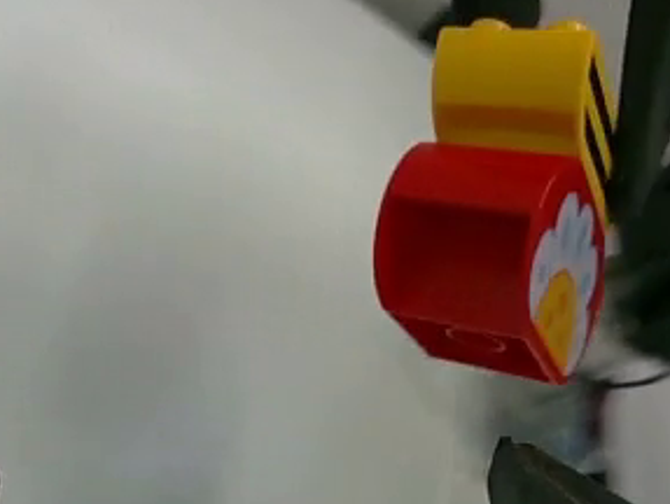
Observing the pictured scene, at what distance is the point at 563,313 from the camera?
0.192 m

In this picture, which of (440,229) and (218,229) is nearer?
(440,229)

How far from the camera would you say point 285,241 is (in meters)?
0.515

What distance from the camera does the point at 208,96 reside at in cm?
53.2

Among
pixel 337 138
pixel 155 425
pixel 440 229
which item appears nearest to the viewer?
pixel 440 229

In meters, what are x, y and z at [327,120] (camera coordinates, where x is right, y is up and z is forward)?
(-0.006, 0.083, 0.595)

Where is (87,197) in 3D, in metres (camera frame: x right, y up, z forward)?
(-0.120, 0.026, 0.440)

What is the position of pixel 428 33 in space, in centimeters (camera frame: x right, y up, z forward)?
(7.2, 17.1, 75.2)

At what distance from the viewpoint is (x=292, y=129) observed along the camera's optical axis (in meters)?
0.567

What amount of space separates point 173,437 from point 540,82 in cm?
27.2

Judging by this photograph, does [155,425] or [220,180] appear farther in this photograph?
[220,180]

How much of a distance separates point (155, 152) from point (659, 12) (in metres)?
0.326

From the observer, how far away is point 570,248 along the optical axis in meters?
0.188

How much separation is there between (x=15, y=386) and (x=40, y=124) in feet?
0.461

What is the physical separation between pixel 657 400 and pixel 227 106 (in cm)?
38.2

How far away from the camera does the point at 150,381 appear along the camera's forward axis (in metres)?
0.410

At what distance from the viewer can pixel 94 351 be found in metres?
0.399

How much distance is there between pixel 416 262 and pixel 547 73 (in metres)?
0.044

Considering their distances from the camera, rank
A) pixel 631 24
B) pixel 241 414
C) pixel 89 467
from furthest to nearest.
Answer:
1. pixel 241 414
2. pixel 89 467
3. pixel 631 24

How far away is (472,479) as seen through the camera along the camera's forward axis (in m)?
0.511

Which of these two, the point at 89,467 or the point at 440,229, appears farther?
the point at 89,467

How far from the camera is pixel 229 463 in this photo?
1.361ft

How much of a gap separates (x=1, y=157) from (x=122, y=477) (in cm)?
15.9
